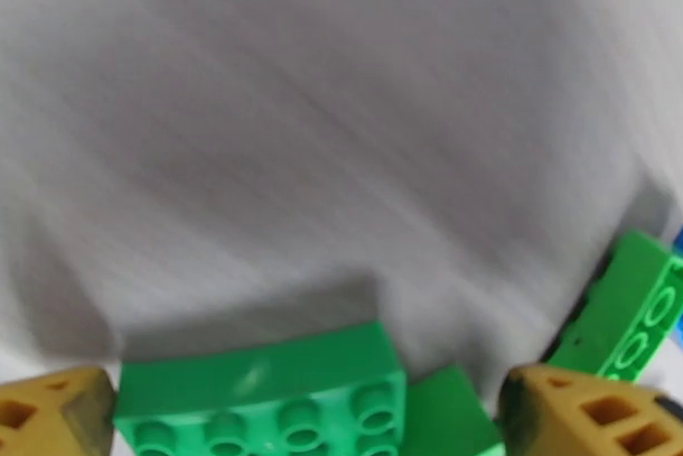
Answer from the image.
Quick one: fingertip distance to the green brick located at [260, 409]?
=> The gap is 11 mm.
